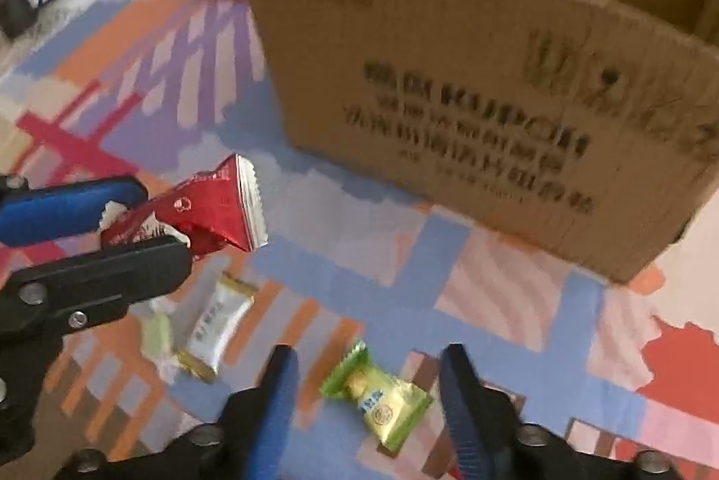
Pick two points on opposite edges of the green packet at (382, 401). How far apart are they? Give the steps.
Physical size ≈ 4.6 cm
Opposite edges: (336, 365), (414, 426)
Size in the image = sqrt((414 - 336)^2 + (426 - 365)^2) = 99 px
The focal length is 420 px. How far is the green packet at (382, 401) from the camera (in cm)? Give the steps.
Distance = focal length * physical size / size in the image = 420 * 4.6 / 99 = 19.5 cm
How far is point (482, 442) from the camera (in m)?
0.078
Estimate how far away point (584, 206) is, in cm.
17.8
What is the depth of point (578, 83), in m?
0.129
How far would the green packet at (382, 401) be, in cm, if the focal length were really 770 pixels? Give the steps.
Distance = focal length * physical size / size in the image = 770 * 4.6 / 99 = 35.8 cm
